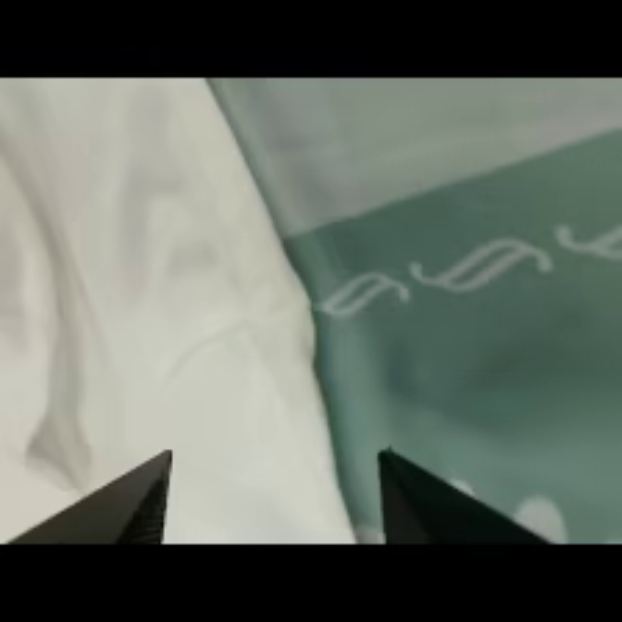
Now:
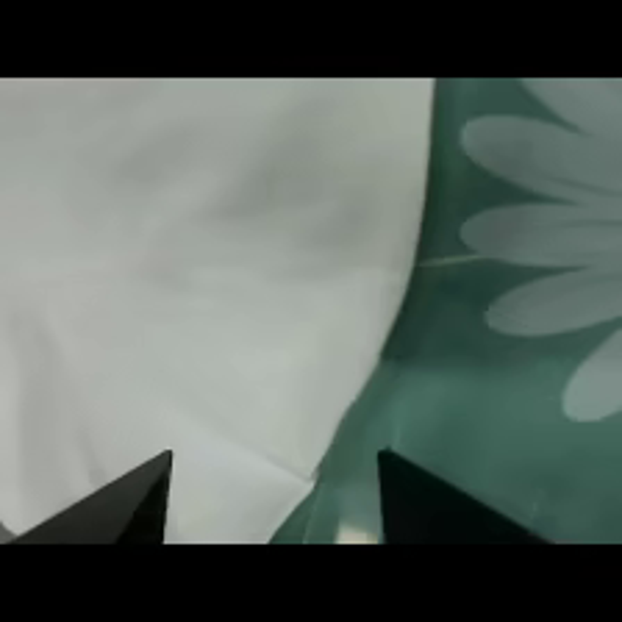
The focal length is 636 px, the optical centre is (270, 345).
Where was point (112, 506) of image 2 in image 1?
on the gripper
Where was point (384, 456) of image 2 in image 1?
on the gripper
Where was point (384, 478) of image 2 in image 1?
on the gripper
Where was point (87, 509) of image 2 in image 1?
on the gripper
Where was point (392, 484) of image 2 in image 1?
on the gripper
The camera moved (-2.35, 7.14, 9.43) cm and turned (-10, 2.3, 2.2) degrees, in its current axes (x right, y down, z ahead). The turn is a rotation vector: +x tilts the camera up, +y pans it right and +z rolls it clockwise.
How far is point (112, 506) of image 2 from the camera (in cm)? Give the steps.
Match in image 1: it moves with the camera, so can't triangulate
Depth by eye ≈ 14.9 cm
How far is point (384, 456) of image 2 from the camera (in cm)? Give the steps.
Match in image 1: it moves with the camera, so can't triangulate
Depth by eye ≈ 19.1 cm
